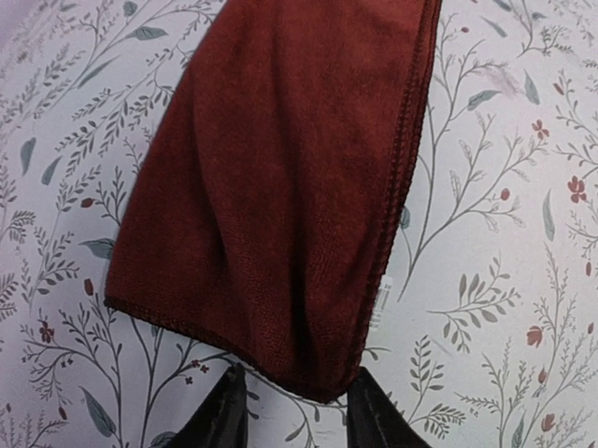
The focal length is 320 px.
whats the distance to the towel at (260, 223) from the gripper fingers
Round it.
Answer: roughly 7 centimetres
